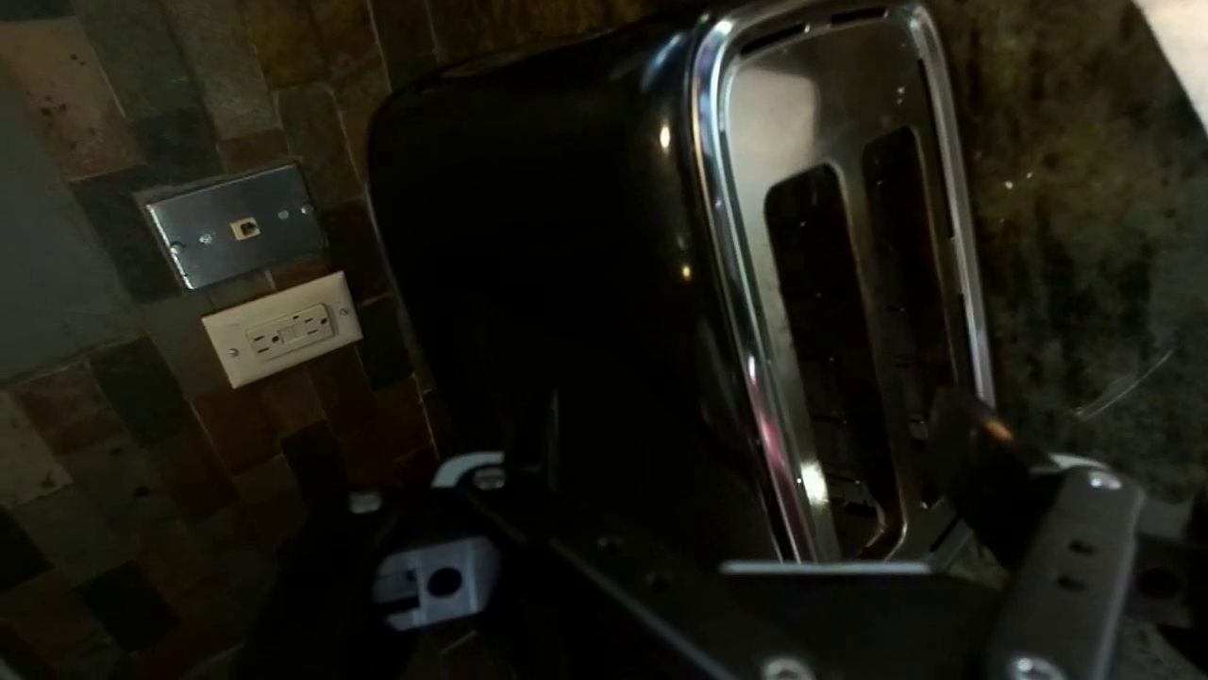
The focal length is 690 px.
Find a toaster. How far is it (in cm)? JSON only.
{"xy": [668, 196], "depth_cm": 18.7}
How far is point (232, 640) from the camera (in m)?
0.741
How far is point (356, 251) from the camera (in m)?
0.634
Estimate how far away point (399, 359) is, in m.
0.712
